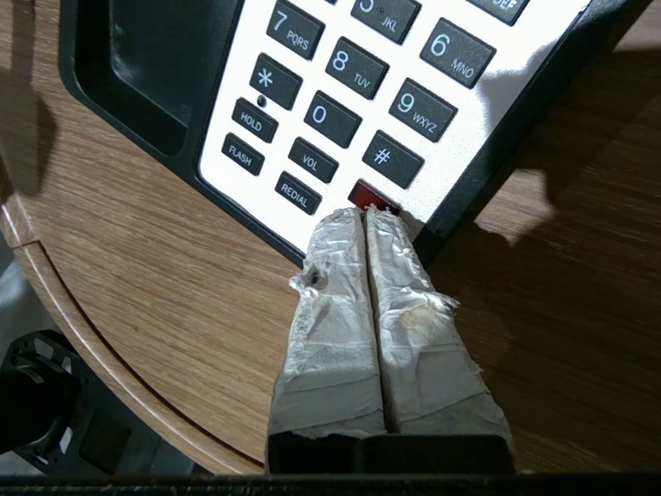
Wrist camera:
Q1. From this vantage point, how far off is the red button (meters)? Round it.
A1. 0.12 metres

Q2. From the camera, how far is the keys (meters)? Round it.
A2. 0.11 metres

